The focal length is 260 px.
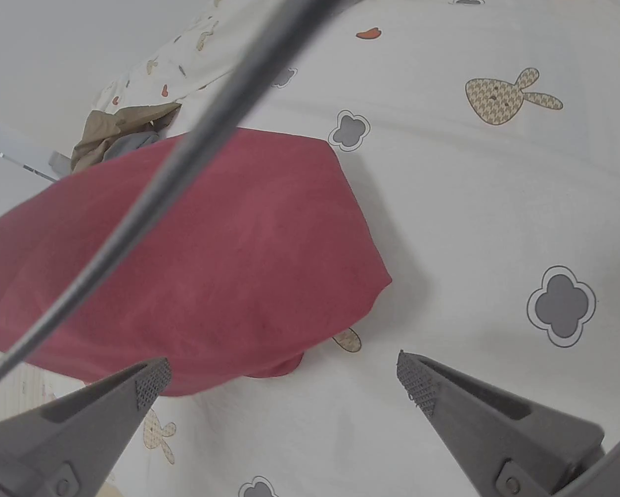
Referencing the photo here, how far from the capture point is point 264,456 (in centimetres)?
18.8

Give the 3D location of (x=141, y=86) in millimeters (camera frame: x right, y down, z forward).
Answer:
(-602, -586, 705)

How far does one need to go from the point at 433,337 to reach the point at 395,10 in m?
0.412

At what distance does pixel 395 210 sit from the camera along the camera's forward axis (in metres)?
0.201

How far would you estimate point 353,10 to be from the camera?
0.320 metres

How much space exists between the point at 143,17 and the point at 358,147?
3.818 ft

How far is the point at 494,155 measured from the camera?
0.558ft

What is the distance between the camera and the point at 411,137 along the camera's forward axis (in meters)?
0.211

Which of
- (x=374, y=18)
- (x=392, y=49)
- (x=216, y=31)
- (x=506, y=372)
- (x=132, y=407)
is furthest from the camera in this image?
(x=216, y=31)

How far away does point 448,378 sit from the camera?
2.85 inches

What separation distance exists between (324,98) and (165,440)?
1.537 ft

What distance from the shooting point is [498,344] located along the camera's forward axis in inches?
5.45

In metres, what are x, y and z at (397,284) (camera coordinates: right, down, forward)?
(0.064, 0.026, 0.184)

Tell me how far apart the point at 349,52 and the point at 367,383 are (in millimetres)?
376

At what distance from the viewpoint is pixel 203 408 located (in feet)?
0.772

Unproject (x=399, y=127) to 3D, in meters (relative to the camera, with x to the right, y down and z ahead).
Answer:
(0.085, -0.111, 0.220)

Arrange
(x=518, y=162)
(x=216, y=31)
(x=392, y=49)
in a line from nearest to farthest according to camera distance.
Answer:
(x=518, y=162), (x=392, y=49), (x=216, y=31)

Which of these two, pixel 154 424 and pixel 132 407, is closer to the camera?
pixel 132 407

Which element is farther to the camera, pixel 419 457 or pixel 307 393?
pixel 307 393

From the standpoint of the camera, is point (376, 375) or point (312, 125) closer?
point (376, 375)

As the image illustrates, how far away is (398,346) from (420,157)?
0.151m

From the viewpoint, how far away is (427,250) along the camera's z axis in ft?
0.590

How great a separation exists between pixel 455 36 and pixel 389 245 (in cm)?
25.4
